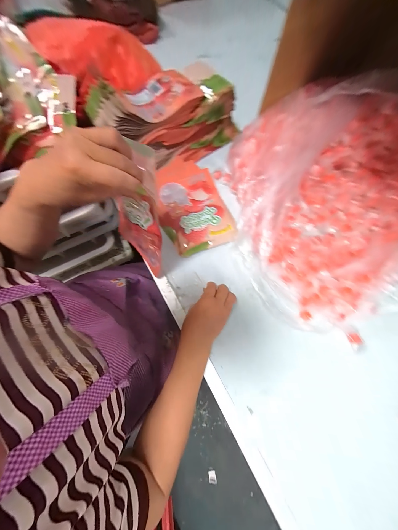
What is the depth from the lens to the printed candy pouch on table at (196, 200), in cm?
43.0
